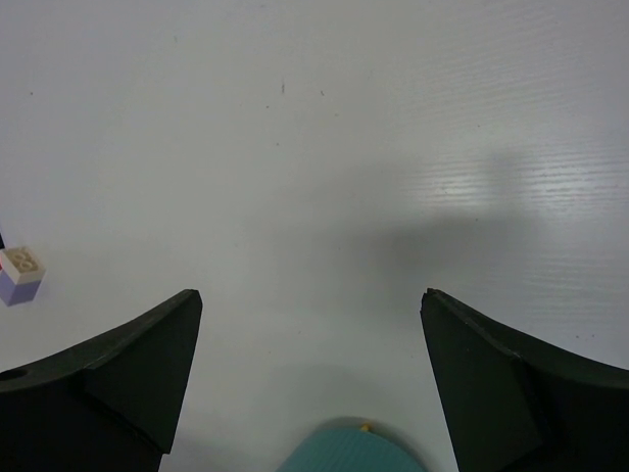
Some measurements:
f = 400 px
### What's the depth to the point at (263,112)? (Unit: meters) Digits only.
0.365

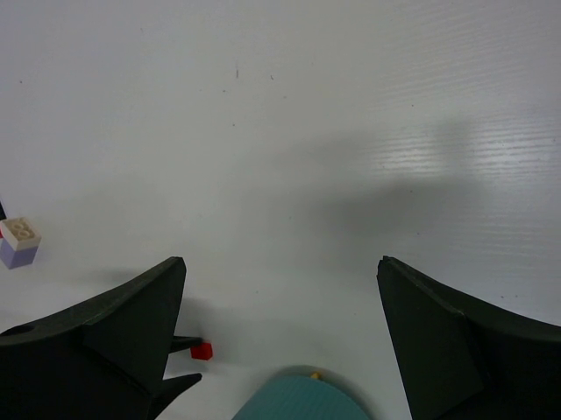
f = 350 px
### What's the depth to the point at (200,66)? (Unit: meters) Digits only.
0.351

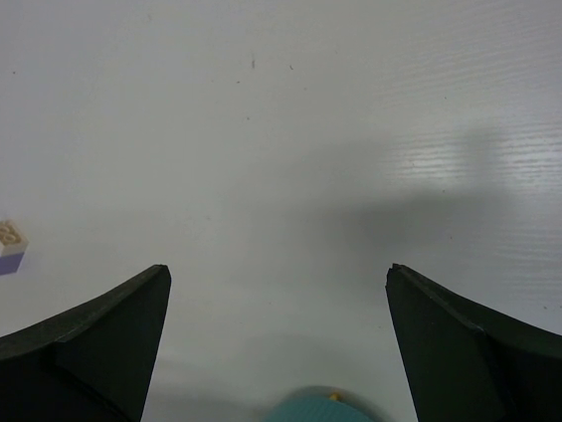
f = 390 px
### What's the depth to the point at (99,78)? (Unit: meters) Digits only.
0.439

